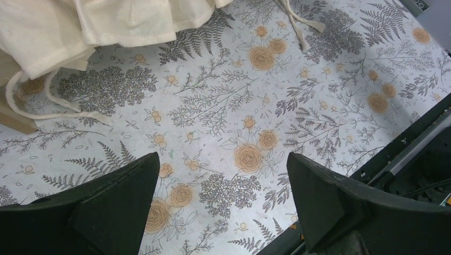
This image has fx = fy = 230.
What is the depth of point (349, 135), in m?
0.369
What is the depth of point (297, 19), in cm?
42.2
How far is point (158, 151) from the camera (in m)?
0.309
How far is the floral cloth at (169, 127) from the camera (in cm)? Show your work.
Real size: about 56.5 cm
Opposite edges: (40, 127), (407, 127)
Size in the image = 407 - 40 = 367 px
Distance from the camera = focal length * real size / size in the image = 230 * 56.5 / 367 = 35.4 cm
